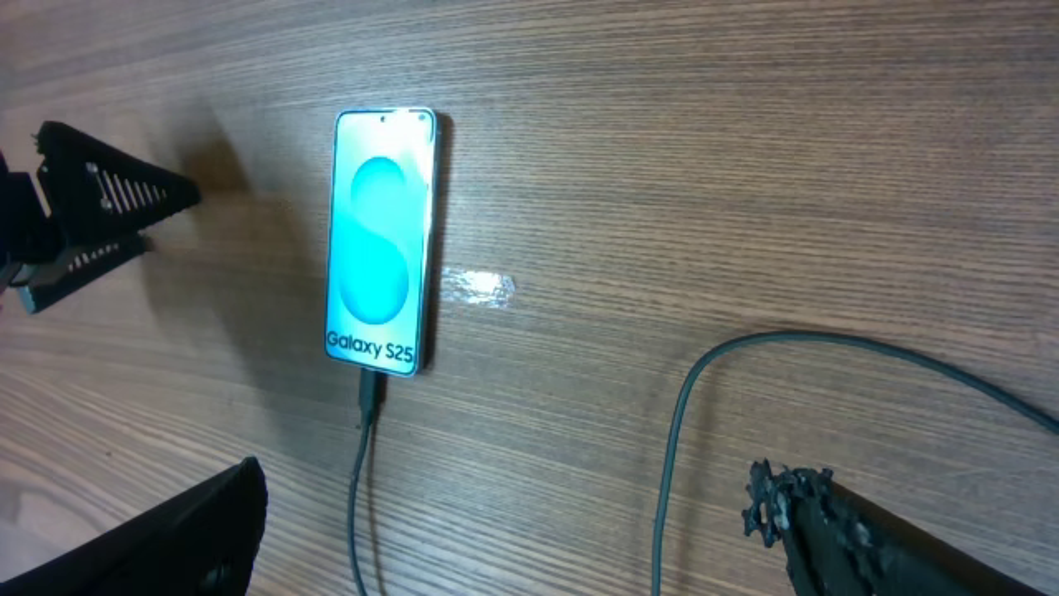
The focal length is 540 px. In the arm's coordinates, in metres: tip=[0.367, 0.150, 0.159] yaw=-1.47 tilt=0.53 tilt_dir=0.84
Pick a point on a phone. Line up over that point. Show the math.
Phone: at (384, 173)
Going straight down, the gripper lands at: (657, 355)
Offset right in the picture ≈ -0.149 m
Offset up in the picture ≈ 0.094 m
Picture right, in the arm's axes = (cos(yaw), sin(yaw)) = (cos(-1.47), sin(-1.47)) = (0.101, -0.995)
Picture up, in the arm's axes = (-sin(yaw), cos(yaw)) = (0.995, 0.101)
Move = offset right × picture right + offset up × picture up = -0.149 × (0.101, -0.995) + 0.094 × (0.995, 0.101) = (0.078, 0.158) m
Goal = tip + move = (0.367, 0.150) + (0.078, 0.158) = (0.445, 0.308) m
Distance to move = √(0.078² + 0.158²) = 0.176 m
Lined up to begin with (within 0.02 m)? 0.176 ≥ 0.02, so no
